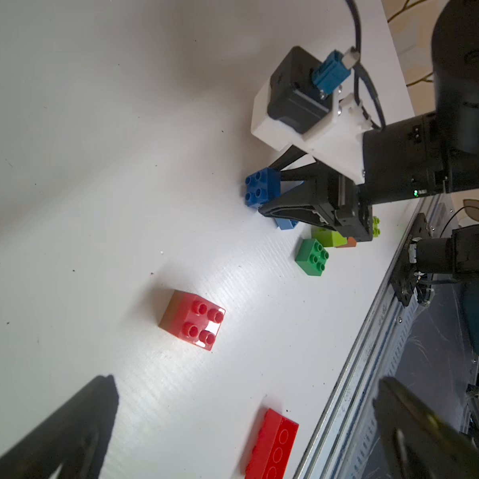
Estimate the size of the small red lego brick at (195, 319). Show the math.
True span ≈ 4.5 cm
Edges: (167, 307), (218, 330)
Span in pixels = √((218 − 167)² + (330 − 307)²) = 56 px
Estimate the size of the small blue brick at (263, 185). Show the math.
True span ≈ 4.1 cm
Edges: (245, 196), (280, 177)
Span in pixels = √((280 − 245)² + (196 − 177)²) = 40 px
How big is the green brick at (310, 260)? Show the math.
True span ≈ 3.8 cm
Edges: (305, 272), (319, 242)
Span in pixels = √((319 − 305)² + (272 − 242)²) = 33 px
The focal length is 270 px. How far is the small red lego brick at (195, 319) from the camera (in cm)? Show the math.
Depth = focal length × true span ÷ span in pixels = 270 × 4.5 ÷ 56 = 21.7 cm
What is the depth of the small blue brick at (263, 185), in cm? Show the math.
Depth = focal length × true span ÷ span in pixels = 270 × 4.1 ÷ 40 = 27.7 cm
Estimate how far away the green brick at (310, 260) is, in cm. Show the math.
Depth = focal length × true span ÷ span in pixels = 270 × 3.8 ÷ 33 = 31.1 cm
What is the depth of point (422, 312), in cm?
55.6
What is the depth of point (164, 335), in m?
0.22
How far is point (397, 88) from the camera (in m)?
0.54
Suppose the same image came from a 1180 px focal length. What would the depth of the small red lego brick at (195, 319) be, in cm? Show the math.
Depth = focal length × true span ÷ span in pixels = 1180 × 4.5 ÷ 56 = 94.8 cm
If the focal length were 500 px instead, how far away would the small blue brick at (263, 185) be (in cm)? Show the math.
Depth = focal length × true span ÷ span in pixels = 500 × 4.1 ÷ 40 = 51.2 cm
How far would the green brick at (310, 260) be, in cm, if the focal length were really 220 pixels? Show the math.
Depth = focal length × true span ÷ span in pixels = 220 × 3.8 ÷ 33 = 25.3 cm
